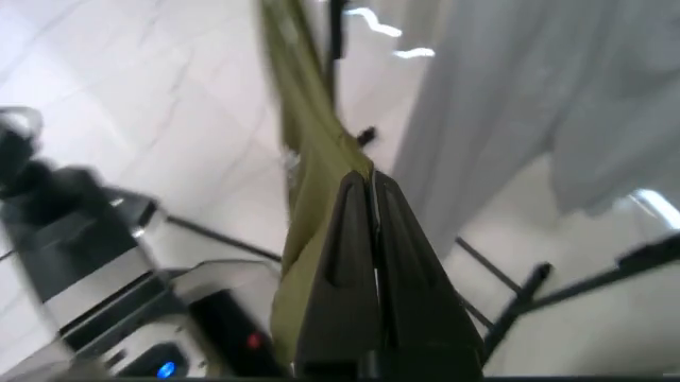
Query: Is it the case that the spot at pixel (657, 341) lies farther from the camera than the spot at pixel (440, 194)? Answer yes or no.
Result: yes
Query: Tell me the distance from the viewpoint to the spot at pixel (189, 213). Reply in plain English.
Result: Looks like 1.111 meters.
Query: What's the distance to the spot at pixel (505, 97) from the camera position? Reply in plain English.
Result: The camera is 0.461 meters from the spot at pixel (505, 97).
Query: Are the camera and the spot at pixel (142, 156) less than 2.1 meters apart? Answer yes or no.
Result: yes
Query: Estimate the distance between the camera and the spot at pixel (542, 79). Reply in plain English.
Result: 0.431 meters or so.
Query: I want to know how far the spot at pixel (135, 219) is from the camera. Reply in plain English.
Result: Maybe 1.049 meters.
